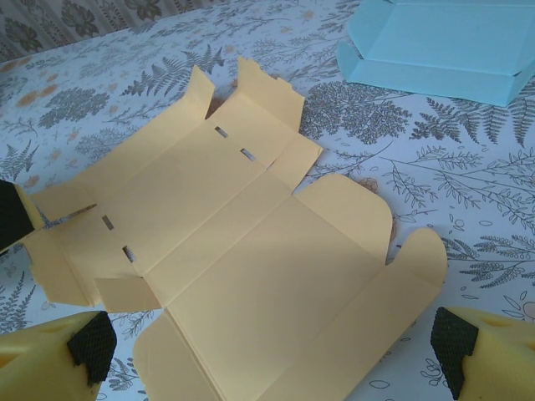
**Question:** How far apart are the fingertips and the blue box at (443, 42)? (Unit: centimeters) Tell me briefly.
**Answer:** About 36.5 cm from the blue box at (443, 42).

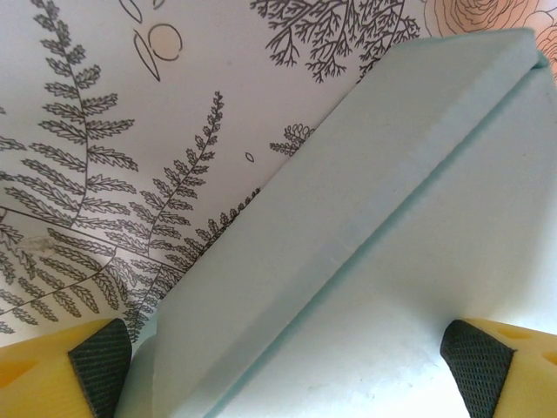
**Question:** How far apart are the fingertips and the box at (348, 262)? (Unit: centimeters) Tell me briefly.
**Answer:** About 3.8 cm from the box at (348, 262).

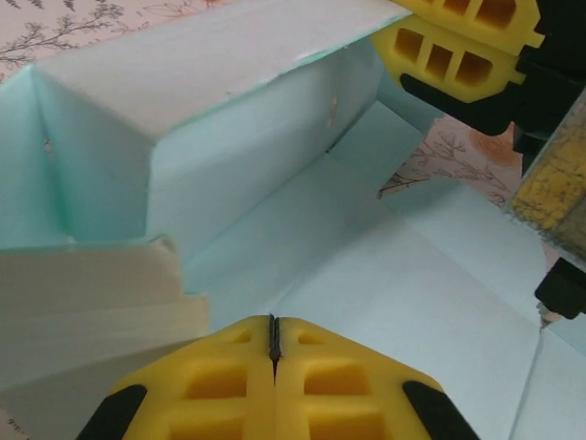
**Question:** How far apart are the fingertips and the pale turquoise paper box at (242, 145)? (Unit: centimeters) Tell me briefly.
**Answer:** About 8.5 cm from the pale turquoise paper box at (242, 145).

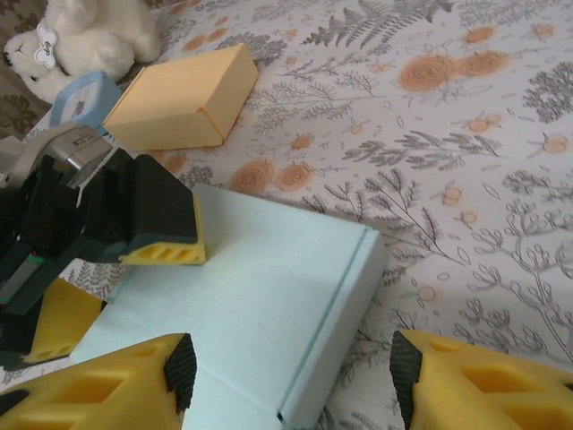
**Question:** How far apart are the fingertips and the tan closed carton at (183, 98)? (Unit: centimeters) Tell me briefly.
**Answer:** About 30.9 cm from the tan closed carton at (183, 98).

